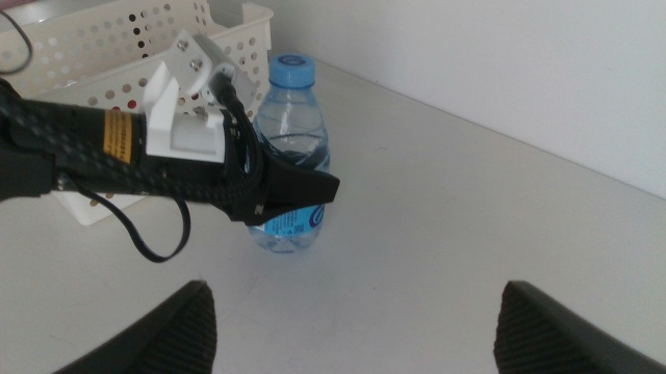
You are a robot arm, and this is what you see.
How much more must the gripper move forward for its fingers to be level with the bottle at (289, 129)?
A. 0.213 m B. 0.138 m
A
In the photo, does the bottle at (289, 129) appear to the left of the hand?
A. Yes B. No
A
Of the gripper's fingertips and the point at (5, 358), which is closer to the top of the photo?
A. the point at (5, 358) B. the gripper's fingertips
B
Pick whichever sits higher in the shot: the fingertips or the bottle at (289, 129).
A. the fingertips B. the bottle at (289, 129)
B
